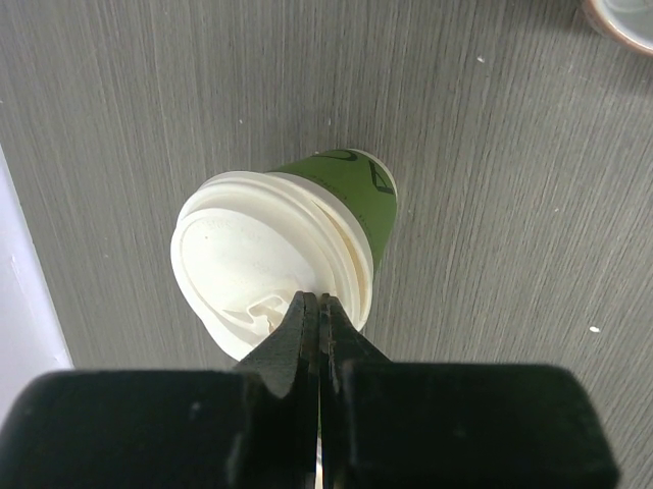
From where this photo was taken, how far away is the spot at pixel column 301, row 306?
Answer: The camera is 4.7 inches from the spot at pixel column 301, row 306.
Which is farther away in this picture, the spot at pixel column 365, row 285 or the spot at pixel column 143, row 159?
Answer: It's the spot at pixel column 143, row 159.
Along the viewing direction, how far away is the spot at pixel column 258, row 217?
Answer: About 5.7 inches.
What's the distance from my viewpoint to the spot at pixel column 179, row 114?
Answer: I'd say 11.3 inches.
